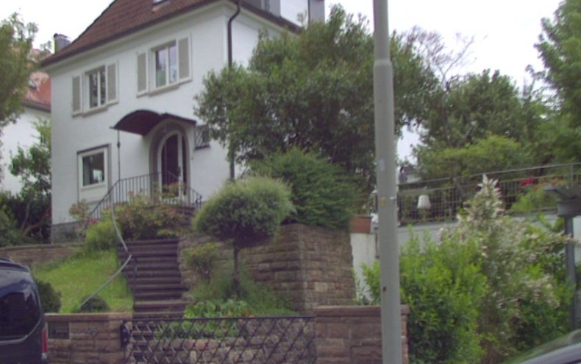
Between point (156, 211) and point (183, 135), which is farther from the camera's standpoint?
point (183, 135)

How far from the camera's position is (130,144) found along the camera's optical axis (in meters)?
23.7

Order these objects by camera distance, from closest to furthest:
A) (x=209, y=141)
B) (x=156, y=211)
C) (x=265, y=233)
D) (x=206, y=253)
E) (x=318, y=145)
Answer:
(x=265, y=233) → (x=206, y=253) → (x=318, y=145) → (x=156, y=211) → (x=209, y=141)

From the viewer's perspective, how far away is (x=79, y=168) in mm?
24705

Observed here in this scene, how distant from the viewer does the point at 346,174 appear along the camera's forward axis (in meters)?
16.0

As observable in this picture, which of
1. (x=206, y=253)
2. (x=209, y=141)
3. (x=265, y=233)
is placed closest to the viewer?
(x=265, y=233)

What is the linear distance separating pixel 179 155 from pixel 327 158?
35.0ft

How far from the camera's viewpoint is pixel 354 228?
16.5 metres

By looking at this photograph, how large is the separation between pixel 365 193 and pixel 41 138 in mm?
18060

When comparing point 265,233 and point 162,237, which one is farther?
point 162,237

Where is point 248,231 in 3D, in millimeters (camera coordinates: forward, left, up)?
(12772, 743, -838)

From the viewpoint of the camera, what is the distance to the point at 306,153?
16.3m

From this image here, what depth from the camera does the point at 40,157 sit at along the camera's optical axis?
2764 cm

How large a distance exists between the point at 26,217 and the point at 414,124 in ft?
55.5

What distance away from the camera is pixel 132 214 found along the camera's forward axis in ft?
64.9

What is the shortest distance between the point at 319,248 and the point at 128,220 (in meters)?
7.63

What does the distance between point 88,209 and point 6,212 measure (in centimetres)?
655

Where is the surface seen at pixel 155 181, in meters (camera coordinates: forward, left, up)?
(22.91, 4.27, 0.04)

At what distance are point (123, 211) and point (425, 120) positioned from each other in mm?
8585

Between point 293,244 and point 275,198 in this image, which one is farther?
point 293,244

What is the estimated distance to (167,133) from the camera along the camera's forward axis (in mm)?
23052

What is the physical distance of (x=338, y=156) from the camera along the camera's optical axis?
17460 millimetres

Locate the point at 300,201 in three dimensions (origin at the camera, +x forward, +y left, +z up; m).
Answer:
(14.76, -0.16, -0.39)
